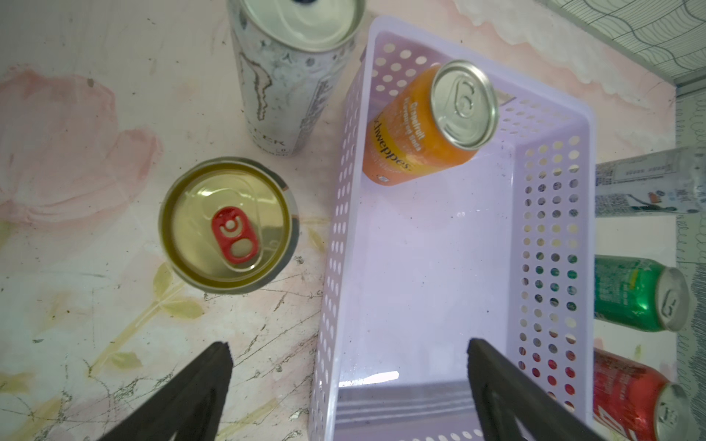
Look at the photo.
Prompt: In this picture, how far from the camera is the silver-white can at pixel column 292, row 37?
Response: 3.8 inches

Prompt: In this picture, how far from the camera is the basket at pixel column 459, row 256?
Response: 11.4 inches

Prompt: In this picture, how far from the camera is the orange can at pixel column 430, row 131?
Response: 6.1 inches

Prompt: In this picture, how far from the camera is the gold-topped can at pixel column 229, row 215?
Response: 4.4 inches

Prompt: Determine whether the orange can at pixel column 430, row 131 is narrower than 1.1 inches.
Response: No

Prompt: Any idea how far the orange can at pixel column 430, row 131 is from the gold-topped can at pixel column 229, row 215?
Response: 4.8 inches

